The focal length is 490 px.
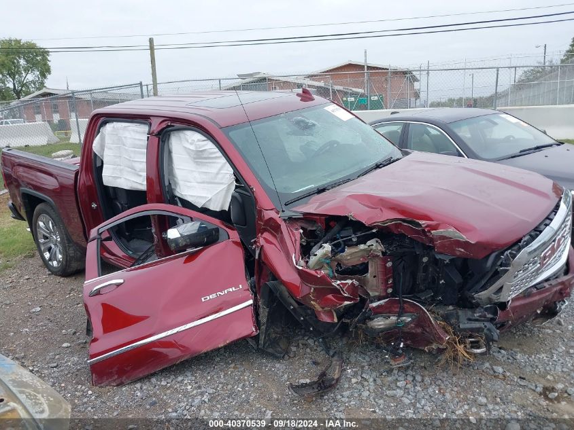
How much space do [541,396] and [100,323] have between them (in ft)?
9.23

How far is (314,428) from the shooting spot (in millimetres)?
2826

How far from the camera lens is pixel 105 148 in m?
4.57

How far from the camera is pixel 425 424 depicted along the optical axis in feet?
9.09

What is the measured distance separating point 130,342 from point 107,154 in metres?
2.01

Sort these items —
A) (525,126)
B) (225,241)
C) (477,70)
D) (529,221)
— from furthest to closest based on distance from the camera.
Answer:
1. (477,70)
2. (525,126)
3. (225,241)
4. (529,221)

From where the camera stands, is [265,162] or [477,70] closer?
[265,162]

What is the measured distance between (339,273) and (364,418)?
33.9 inches

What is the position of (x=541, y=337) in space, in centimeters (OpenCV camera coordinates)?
(183, 88, 354)

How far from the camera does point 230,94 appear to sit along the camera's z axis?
460cm

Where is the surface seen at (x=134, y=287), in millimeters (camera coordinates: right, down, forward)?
(-1037, 492, 3359)

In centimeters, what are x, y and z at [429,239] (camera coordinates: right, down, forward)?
(80, 14, 278)

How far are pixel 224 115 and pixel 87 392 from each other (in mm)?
2210

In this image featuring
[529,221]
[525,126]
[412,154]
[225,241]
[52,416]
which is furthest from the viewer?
[525,126]

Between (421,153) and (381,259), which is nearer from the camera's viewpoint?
(381,259)

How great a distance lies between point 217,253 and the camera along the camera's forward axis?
335cm

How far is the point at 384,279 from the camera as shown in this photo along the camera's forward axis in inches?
121

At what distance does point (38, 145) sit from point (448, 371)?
18640 mm

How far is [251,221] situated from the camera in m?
3.52

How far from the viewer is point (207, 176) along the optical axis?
376cm

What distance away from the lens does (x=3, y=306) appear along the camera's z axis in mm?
5017

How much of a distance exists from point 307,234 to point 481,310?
3.78 ft

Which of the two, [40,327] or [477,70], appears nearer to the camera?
[40,327]
